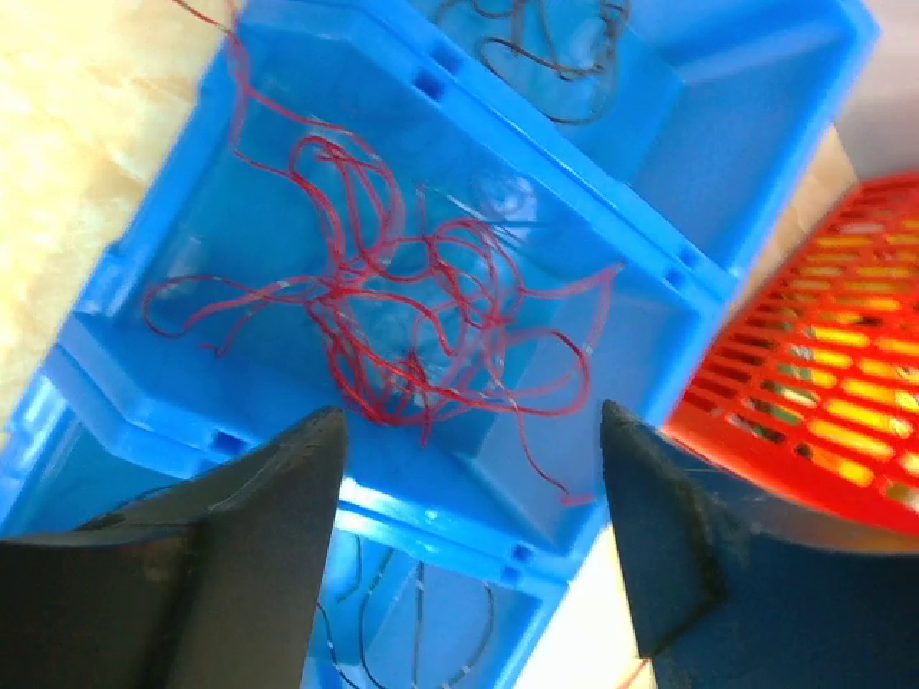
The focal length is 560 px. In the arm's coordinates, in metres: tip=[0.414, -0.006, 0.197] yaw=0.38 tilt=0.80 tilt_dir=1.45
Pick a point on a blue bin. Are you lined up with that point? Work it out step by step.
Blue bin: at (646, 158)
Where the gripper would land, going straight down: (334, 326)
Gap right in the image ≈ 0.200 m
Gap up in the image ≈ 0.094 m
Image right, in the arm's axes = (cos(yaw), sin(yaw)) = (cos(0.38), sin(0.38)) = (0.929, 0.371)
Image up, in the arm's axes = (-sin(yaw), cos(yaw)) = (-0.371, 0.929)
Move = gap right × image right + gap up × image up = 0.200 × (0.929, 0.371) + 0.094 × (-0.371, 0.929) = (0.151, 0.162) m
New position = tip + move = (0.414, -0.006) + (0.151, 0.162) = (0.565, 0.156) m
Length of the move = √(0.151² + 0.162²) = 0.221 m
Lined up (within 0.02 m)? 0.221 ≥ 0.02, so no
